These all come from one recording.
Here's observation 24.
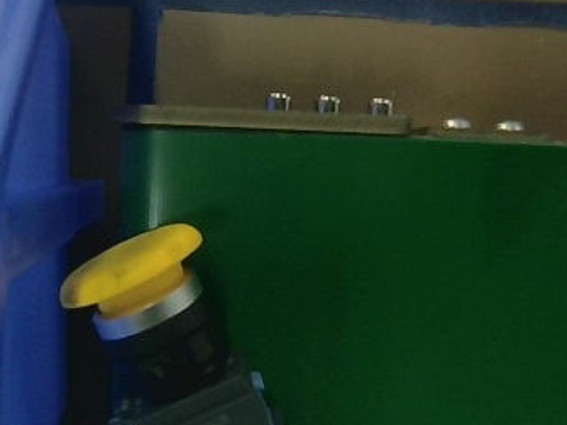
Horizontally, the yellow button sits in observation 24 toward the left.
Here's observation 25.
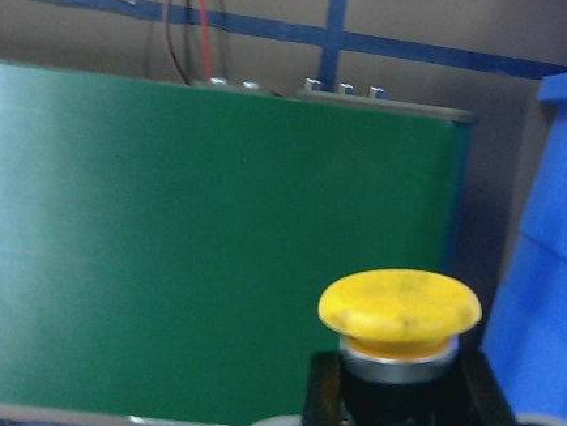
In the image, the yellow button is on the right.
